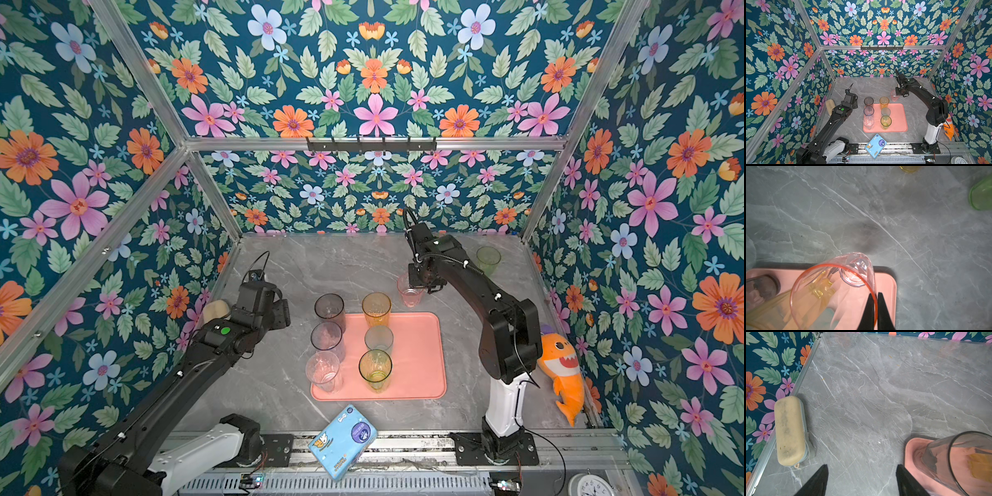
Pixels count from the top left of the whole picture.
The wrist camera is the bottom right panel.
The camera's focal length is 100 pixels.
Determine whether the smoky grey tumbler seen at (x=971, y=462) is within 30 cm of the end-effector fingertips. (Y/N) Y
